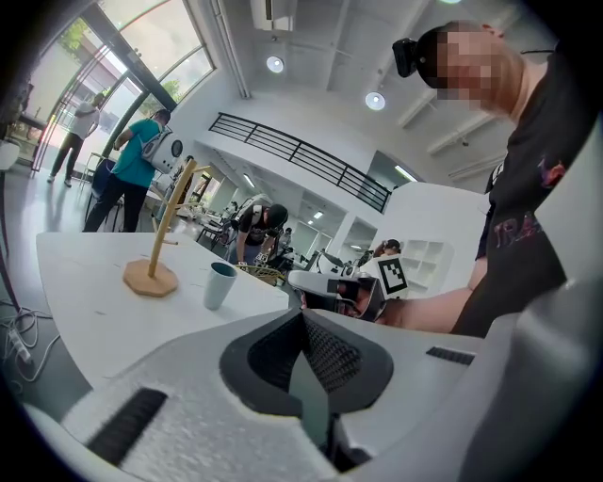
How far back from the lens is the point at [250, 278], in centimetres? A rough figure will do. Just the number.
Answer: 67
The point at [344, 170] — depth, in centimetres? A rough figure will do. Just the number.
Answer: 347
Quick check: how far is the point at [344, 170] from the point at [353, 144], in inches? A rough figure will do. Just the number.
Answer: 36
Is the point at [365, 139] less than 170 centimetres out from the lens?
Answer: no
